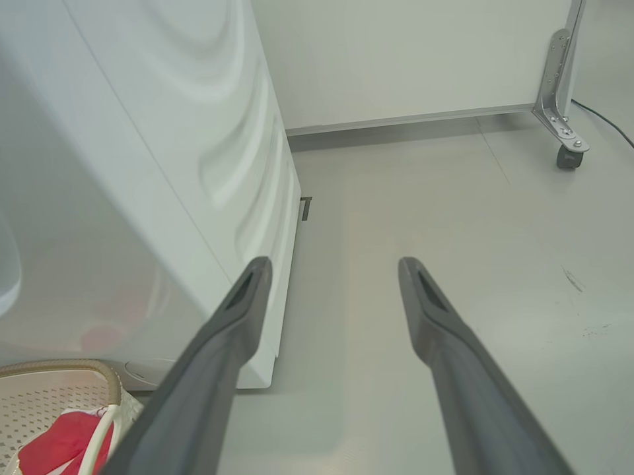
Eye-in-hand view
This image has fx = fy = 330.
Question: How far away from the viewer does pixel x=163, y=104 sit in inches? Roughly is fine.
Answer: 11 inches

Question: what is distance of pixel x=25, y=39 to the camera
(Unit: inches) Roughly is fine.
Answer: 6 inches

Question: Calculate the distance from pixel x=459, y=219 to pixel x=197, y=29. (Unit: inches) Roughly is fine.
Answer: 22 inches

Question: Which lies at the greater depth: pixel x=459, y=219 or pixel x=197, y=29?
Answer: Pixel x=459, y=219

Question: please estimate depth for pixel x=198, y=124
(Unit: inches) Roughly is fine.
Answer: 13 inches

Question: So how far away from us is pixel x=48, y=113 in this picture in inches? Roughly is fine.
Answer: 7 inches

